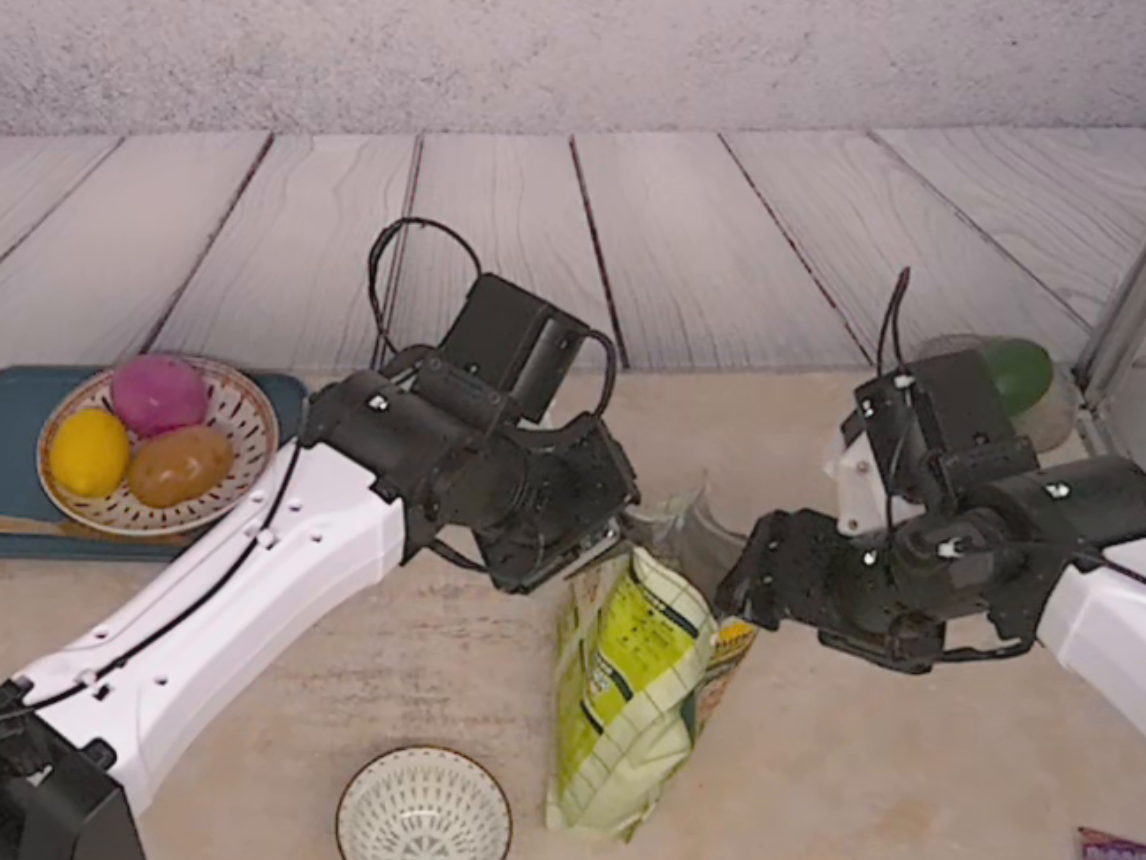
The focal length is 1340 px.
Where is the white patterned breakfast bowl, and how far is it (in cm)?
(420, 825), 94.0 cm
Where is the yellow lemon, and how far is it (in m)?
(89, 450), 1.112 m
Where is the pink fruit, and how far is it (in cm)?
(156, 393), 113.1 cm
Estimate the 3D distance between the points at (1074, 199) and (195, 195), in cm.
74.5
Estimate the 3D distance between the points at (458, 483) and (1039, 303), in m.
0.83
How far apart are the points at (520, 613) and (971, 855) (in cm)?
36.6
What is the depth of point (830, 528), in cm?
75.3
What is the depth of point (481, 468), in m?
0.64
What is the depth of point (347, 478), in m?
0.59
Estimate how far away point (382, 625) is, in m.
1.07
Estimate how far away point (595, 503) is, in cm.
73.8
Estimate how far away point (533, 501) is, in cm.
71.3
